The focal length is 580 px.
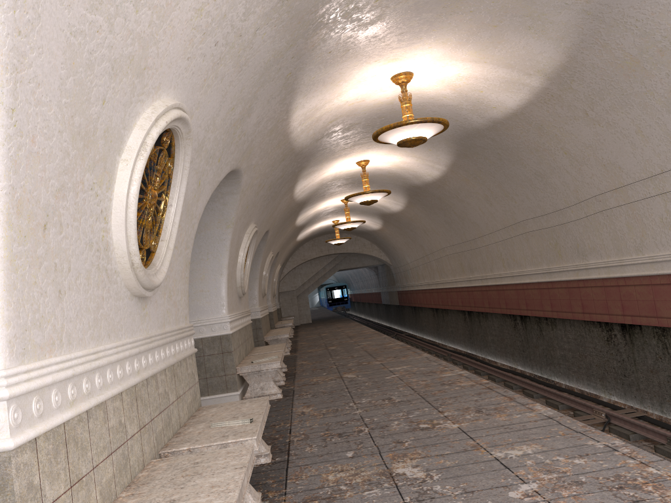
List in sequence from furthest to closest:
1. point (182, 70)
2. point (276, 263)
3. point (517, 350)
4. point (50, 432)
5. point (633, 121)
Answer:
point (276, 263)
point (517, 350)
point (633, 121)
point (182, 70)
point (50, 432)

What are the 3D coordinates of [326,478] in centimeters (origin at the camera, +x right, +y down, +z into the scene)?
(-6, 165, 423)

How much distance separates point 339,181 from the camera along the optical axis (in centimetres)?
1405

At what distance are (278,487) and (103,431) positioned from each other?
180cm

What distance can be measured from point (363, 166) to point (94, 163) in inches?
390

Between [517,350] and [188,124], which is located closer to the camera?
[188,124]

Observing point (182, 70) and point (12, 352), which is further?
point (182, 70)

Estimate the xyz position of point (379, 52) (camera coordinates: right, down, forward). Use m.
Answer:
(0.50, -2.27, 6.62)

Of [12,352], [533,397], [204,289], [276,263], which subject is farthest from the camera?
[276,263]

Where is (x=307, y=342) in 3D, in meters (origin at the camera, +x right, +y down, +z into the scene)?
(-0.81, 2.65, 16.95)

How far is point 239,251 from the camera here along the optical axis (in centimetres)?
903

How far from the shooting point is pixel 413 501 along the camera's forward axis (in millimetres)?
3551

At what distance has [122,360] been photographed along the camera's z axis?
3.16m

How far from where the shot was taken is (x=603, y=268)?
8735 mm

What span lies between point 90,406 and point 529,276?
10.3 meters

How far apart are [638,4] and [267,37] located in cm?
338

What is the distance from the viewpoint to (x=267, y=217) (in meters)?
11.2

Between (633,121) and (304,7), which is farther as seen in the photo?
(633,121)

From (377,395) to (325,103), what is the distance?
149 inches

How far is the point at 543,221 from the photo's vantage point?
33.7ft

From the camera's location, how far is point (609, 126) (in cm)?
711

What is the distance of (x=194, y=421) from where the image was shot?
4437 millimetres

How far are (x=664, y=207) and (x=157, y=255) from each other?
6.08 metres
